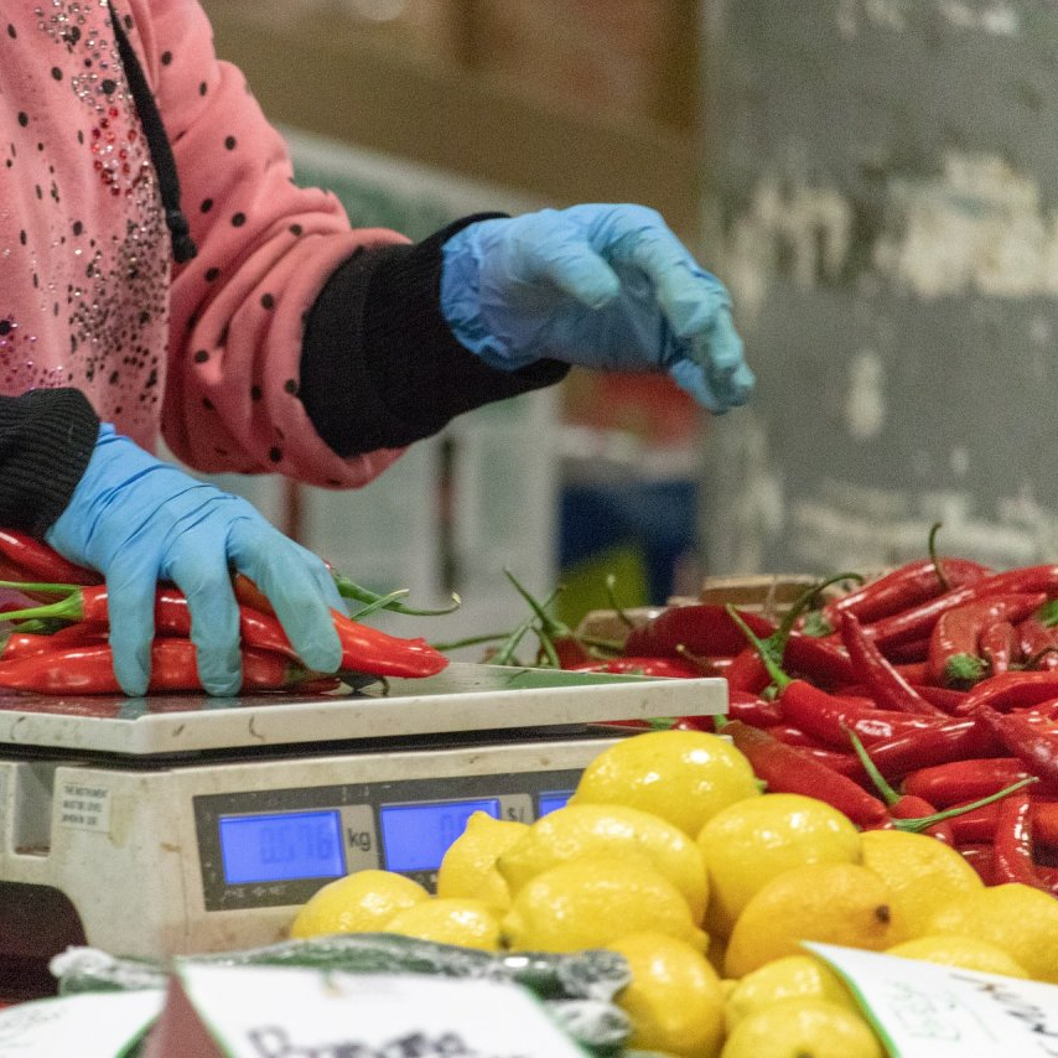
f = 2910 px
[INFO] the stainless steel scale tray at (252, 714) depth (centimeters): 103.5
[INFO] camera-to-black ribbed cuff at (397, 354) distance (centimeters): 143.7
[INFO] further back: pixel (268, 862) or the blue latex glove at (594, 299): blue latex glove at (594, 299)
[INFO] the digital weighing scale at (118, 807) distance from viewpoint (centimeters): 101.2
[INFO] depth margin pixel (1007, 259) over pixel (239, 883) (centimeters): 93.6
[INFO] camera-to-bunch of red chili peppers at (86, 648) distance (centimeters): 116.2
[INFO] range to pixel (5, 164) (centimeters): 126.9
